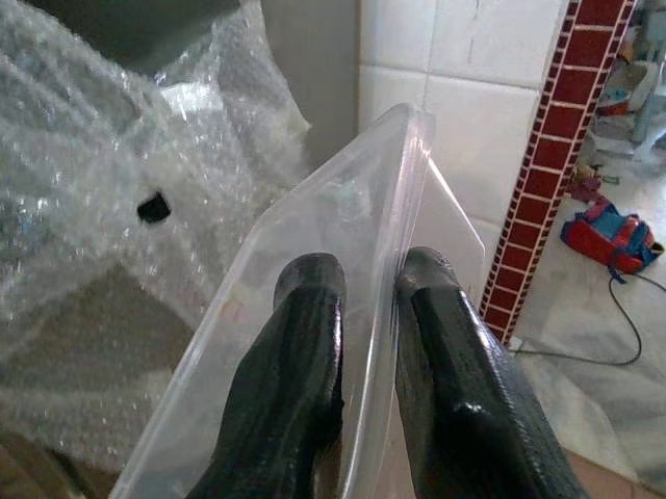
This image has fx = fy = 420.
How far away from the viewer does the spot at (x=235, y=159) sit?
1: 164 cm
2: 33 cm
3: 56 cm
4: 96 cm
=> 2: 33 cm
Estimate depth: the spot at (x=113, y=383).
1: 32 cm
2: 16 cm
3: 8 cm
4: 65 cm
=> 1: 32 cm
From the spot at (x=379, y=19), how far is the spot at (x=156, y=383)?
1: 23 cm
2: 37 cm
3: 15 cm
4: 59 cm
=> 4: 59 cm
